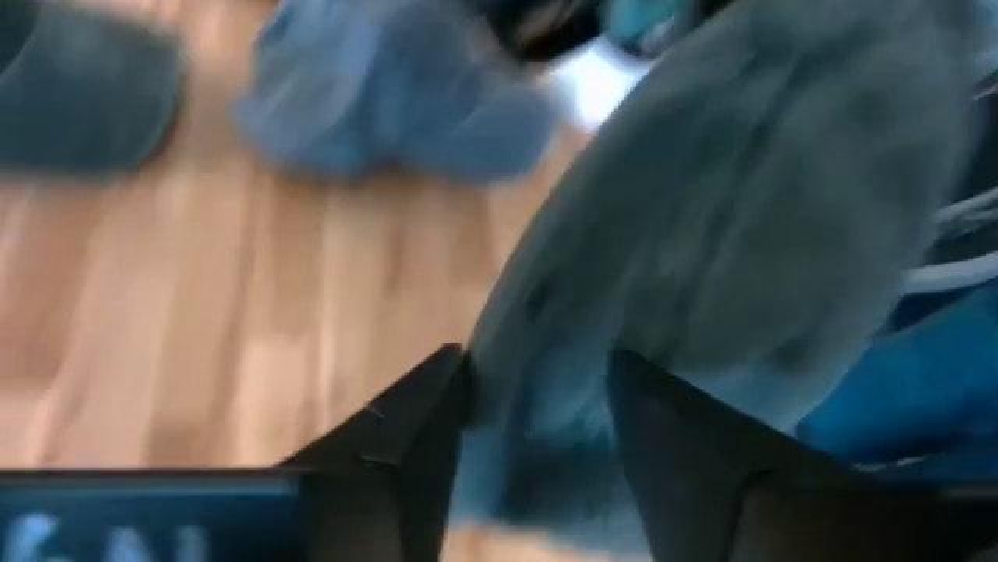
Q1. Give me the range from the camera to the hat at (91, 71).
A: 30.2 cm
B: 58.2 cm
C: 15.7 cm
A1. A

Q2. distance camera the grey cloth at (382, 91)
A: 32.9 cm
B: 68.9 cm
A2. A

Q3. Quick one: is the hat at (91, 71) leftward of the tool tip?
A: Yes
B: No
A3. A

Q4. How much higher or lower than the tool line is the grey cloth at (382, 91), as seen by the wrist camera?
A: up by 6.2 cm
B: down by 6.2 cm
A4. A

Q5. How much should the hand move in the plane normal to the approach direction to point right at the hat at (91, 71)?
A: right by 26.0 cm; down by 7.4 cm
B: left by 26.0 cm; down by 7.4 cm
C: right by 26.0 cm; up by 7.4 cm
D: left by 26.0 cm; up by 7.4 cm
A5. D

